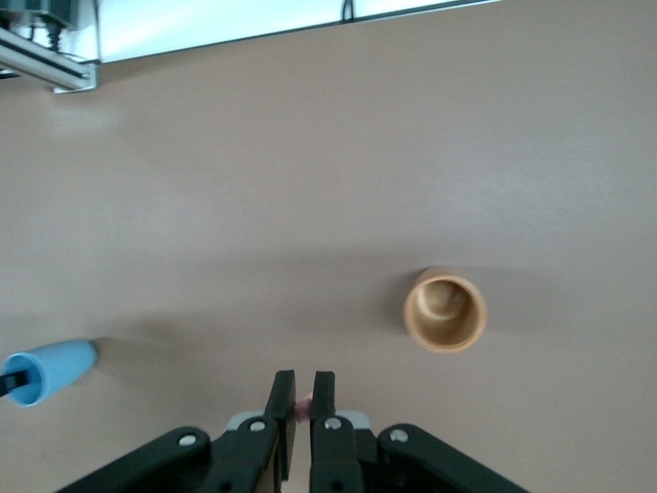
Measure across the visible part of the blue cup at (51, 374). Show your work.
Actual size ≈ 7.0 cm
Edge pixels: (44, 346), (56, 391)
Size in the image = √((56 − 44)² + (391 − 346)²) = 47 px
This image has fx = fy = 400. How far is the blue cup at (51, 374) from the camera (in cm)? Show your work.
Distance from the camera = focal length × actual size / size in the image = 400 × 7.0 / 47 = 59.6 cm
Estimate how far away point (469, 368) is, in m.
0.532
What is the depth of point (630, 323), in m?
0.481
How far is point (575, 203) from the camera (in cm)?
48.7
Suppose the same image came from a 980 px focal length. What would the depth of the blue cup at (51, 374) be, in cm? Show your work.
Distance from the camera = focal length × actual size / size in the image = 980 × 7.0 / 47 = 146.0 cm
